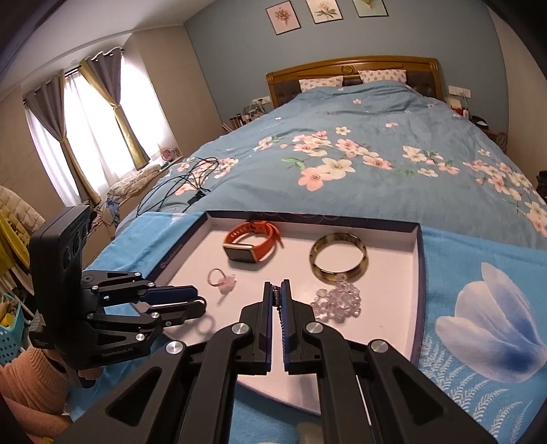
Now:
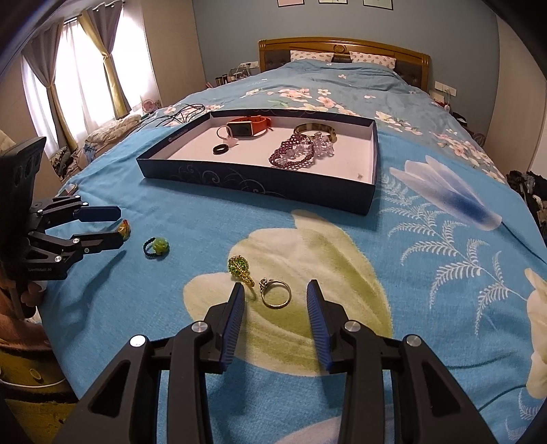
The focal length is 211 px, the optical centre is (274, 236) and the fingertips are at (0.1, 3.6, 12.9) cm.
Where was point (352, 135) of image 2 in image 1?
[388, 246]
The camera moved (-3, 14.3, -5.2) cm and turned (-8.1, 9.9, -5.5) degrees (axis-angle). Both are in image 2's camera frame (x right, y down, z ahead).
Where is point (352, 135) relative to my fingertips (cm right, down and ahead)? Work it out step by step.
In image 1: (388, 246)
Lens distortion: too large to triangulate
Estimated depth: about 27.3 cm
Right of the camera: about 11.7 cm
Down from the camera: about -15.2 cm
From the fingertips = (right, down, depth) - fingertips = (11.7, -15.2, 27.3) - (0.1, 3.6, 12.9) = (11.6, -18.8, 14.4) cm
Would closing now pinch that exact spot? no
